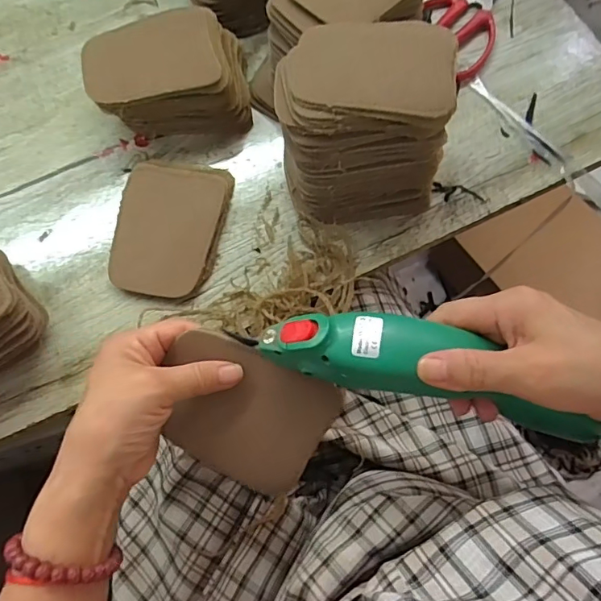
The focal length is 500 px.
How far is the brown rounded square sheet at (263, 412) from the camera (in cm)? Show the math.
Opposite edges: (162, 362), (323, 436)
True size ~ 11.5 cm
Size in the image = sqrt((323 - 162)**2 + (436 - 362)**2) = 177 px
Depth = focal length * true size / size in the image = 500 * 11.5 / 177 = 32.5 cm
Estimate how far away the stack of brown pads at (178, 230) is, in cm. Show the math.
Opposite edges: (184, 164), (156, 297)
True size ~ 12.0 cm
Size in the image = sqrt((184 - 156)**2 + (297 - 164)**2) = 136 px
Depth = focal length * true size / size in the image = 500 * 12.0 / 136 = 44.1 cm
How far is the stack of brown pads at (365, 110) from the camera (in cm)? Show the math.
Opposite edges: (361, 22), (361, 221)
True size ~ 16.4 cm
Size in the image = 221 - 22 = 199 px
Depth = focal length * true size / size in the image = 500 * 16.4 / 199 = 41.2 cm
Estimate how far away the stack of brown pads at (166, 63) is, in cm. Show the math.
Opposite edges: (81, 69), (245, 69)
True size ~ 15.3 cm
Size in the image = 245 - 81 = 164 px
Depth = focal length * true size / size in the image = 500 * 15.3 / 164 = 46.6 cm
